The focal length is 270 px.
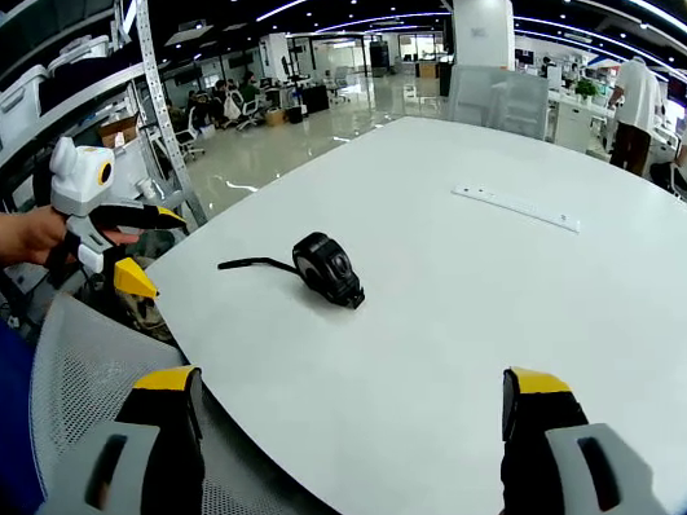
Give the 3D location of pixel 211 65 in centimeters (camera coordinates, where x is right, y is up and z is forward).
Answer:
(-310.1, 442.3, 467.8)

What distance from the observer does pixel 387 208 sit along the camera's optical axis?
0.530 metres

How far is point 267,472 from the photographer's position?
0.715 feet

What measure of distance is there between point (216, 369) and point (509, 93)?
4.149 feet

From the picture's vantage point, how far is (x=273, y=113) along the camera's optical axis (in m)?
4.321

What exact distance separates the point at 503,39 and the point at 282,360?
5.591 meters

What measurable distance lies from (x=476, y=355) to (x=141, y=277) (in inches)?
14.24

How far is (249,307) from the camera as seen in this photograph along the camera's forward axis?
38.7cm

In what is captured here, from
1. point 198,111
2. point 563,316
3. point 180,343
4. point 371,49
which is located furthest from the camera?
point 371,49

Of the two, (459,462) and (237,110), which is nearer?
(459,462)

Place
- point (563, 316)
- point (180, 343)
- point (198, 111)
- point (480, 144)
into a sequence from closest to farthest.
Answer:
point (563, 316), point (180, 343), point (480, 144), point (198, 111)

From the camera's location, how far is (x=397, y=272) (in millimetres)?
400

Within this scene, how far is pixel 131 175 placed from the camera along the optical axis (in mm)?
906

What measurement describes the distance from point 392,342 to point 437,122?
100.0 cm

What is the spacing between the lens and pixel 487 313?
318 mm

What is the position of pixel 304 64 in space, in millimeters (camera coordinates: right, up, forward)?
(-888, 4351, 5039)

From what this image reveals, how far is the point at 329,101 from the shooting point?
4.906 metres

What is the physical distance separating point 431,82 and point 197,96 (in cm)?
502.1

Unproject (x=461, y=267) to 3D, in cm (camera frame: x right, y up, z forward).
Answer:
(17.7, -1.6, 38.6)

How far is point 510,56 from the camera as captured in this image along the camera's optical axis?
316.3 centimetres

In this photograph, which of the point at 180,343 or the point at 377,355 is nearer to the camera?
the point at 377,355

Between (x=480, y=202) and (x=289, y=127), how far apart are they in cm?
445.3
